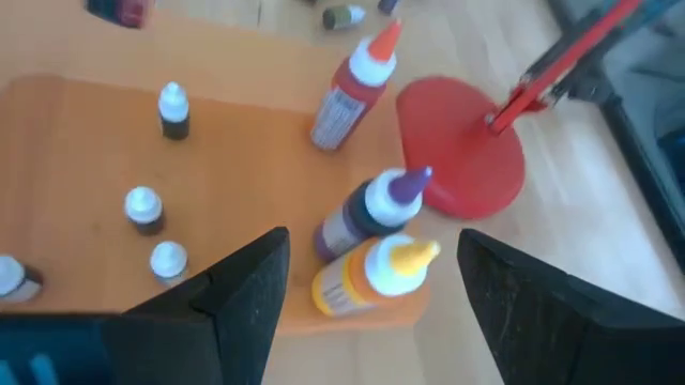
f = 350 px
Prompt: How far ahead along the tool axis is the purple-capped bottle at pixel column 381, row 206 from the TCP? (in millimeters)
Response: Approximately 66 mm

